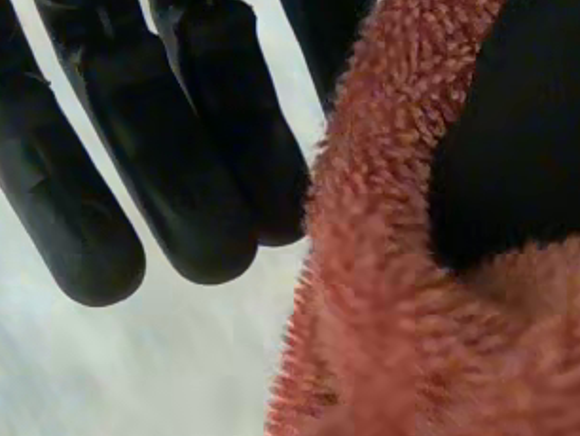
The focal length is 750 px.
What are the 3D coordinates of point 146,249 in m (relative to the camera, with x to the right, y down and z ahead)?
(-0.086, 0.019, 0.449)

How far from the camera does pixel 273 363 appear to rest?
0.440 meters

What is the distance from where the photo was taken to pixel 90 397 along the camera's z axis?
17.20 inches

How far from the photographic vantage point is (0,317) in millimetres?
442

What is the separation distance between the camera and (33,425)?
0.435 metres

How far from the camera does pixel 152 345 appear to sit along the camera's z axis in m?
0.441

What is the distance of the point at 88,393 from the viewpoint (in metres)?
0.437

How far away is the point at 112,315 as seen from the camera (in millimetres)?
443

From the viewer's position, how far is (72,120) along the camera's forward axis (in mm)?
457

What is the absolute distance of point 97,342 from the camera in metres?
0.441
